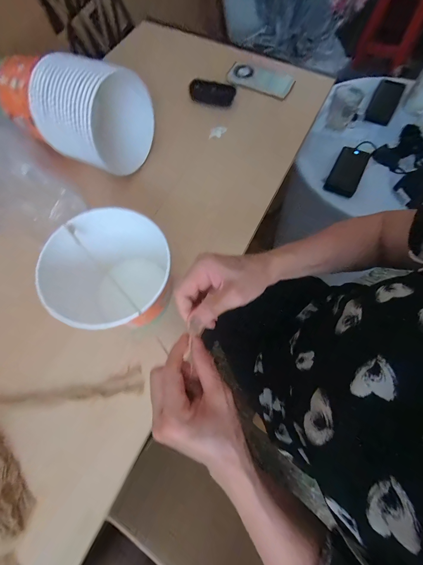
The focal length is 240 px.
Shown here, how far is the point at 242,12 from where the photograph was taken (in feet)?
3.380

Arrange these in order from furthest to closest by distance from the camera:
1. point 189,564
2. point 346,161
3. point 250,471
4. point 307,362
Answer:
point 346,161, point 189,564, point 307,362, point 250,471

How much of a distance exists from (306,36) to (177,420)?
1.423 metres

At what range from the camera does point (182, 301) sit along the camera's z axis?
267 millimetres

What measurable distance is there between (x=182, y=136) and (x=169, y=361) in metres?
0.587

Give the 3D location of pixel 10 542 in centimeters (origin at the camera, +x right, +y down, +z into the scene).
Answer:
(-25.7, 33.2, 30.6)

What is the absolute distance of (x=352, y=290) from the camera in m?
0.457

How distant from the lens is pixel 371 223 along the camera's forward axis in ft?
1.164

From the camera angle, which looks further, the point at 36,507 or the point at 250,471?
the point at 36,507

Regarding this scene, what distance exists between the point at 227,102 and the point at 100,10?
1.534 ft

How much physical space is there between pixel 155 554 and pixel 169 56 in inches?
47.21

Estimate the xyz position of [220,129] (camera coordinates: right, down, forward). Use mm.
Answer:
(20, -347, 546)

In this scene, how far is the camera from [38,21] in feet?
1.750

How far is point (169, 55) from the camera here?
650 mm

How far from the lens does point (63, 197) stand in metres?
0.459

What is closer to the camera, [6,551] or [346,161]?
[6,551]

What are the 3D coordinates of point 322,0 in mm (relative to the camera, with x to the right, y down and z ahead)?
(419, -1062, 903)

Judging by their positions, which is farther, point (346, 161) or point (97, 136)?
point (346, 161)

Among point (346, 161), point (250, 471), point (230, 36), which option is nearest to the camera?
point (250, 471)

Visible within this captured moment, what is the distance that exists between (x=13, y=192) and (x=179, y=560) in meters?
0.822

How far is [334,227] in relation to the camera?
357 millimetres

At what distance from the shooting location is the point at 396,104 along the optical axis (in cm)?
79.1

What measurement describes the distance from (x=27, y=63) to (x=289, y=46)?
1.003m
